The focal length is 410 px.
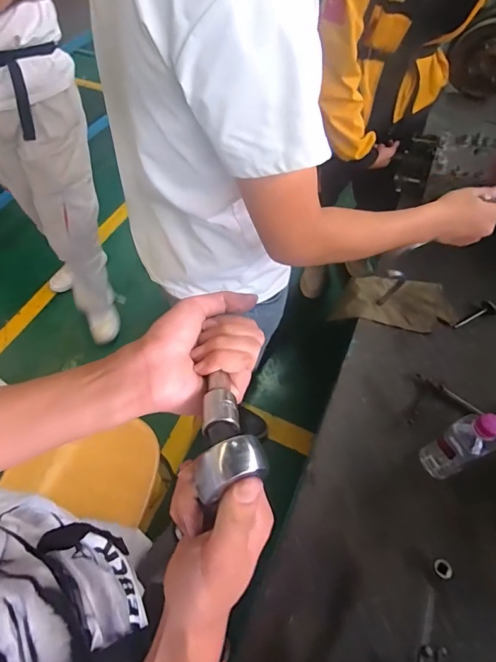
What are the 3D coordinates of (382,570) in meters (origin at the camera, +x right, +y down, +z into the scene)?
(0.205, 0.367, 0.702)

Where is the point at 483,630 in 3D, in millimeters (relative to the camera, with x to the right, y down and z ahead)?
(349, 443, 699)

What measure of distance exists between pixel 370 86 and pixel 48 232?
115.0 cm

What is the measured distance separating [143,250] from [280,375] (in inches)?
40.16

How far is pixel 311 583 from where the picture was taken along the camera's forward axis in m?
0.691

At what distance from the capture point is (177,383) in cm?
28.5

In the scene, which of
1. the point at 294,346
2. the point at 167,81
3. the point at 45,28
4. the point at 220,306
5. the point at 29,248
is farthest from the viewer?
the point at 29,248

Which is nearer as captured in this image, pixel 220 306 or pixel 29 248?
pixel 220 306

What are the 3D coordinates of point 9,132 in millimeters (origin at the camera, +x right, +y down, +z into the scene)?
(-704, -583, 1091)

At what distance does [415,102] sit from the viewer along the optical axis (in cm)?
115.0

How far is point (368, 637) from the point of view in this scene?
0.655 meters

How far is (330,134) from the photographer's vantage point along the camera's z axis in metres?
1.057

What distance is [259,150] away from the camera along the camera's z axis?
0.414 meters

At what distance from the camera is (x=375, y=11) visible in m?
0.852

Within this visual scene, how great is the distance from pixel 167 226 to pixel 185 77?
0.320m

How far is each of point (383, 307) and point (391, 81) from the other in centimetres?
65.7

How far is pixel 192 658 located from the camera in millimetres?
277

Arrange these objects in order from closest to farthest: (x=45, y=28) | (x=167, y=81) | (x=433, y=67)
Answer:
(x=167, y=81) < (x=45, y=28) < (x=433, y=67)

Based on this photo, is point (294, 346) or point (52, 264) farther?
point (52, 264)

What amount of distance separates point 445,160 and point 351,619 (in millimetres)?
1026

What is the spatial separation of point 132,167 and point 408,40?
81.1 centimetres

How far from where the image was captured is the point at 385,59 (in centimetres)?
105.7

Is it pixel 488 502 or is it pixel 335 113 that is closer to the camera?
pixel 488 502
